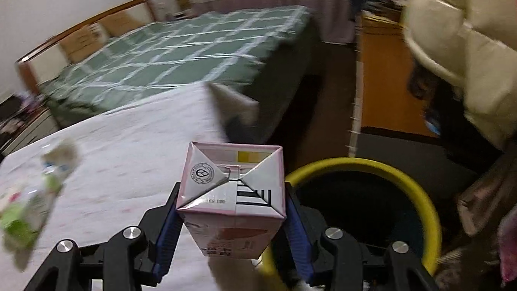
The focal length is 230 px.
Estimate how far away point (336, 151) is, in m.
1.312
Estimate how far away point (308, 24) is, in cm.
170.6
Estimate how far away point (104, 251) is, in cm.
6.3
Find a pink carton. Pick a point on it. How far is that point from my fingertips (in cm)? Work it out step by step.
Where the fingertips would meet: pixel (233, 195), depth ≈ 12.9 cm
Pink carton: pixel (230, 198), depth ≈ 9.7 cm
Ahead = object depth − fingertip depth = 9.7 − 12.9 = -3.2 cm
Right of the fingertips ≈ -0.1 cm
Down from the fingertips ≈ -0.8 cm
Straight-line distance = √(ahead² + right² + down²) = √((-3.2)² + (-0.1)² + (-0.8)²) = 3.3 cm
